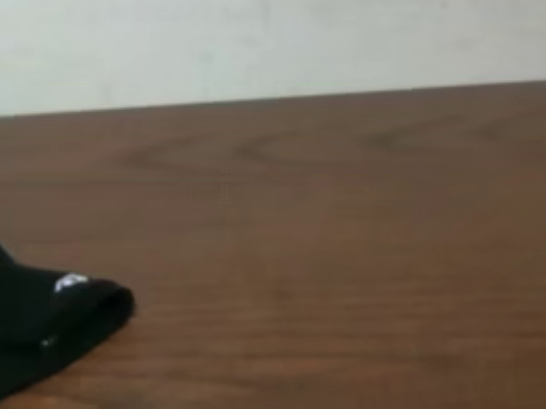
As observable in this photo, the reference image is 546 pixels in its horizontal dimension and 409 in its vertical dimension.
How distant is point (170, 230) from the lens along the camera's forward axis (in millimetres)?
442

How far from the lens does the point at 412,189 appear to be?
1.578 ft

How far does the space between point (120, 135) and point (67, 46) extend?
0.094 m

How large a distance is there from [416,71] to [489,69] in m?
0.072

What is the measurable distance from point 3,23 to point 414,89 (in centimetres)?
37.0

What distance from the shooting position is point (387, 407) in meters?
0.314

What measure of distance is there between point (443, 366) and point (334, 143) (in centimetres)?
24.7

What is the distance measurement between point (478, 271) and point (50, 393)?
24.5cm

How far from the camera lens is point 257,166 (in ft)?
1.677

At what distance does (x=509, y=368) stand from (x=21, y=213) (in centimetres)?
32.5

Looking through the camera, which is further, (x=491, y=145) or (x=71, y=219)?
(x=491, y=145)

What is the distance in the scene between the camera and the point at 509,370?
0.333 metres

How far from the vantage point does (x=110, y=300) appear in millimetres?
366

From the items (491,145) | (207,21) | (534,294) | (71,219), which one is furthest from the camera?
(207,21)

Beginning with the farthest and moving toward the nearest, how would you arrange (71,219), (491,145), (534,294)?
(491,145), (71,219), (534,294)

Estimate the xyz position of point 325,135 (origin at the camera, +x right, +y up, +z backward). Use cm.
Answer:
(4.4, 5.7, -55.4)

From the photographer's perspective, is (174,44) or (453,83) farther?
(453,83)

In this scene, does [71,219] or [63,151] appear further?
[63,151]

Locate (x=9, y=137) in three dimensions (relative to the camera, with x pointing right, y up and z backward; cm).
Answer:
(-22.1, 5.7, -56.3)

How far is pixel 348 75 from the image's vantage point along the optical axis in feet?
2.044

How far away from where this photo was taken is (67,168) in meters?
0.516

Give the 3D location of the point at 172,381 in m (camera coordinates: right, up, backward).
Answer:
(-0.049, -0.086, -0.331)

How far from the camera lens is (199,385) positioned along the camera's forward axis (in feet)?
1.077
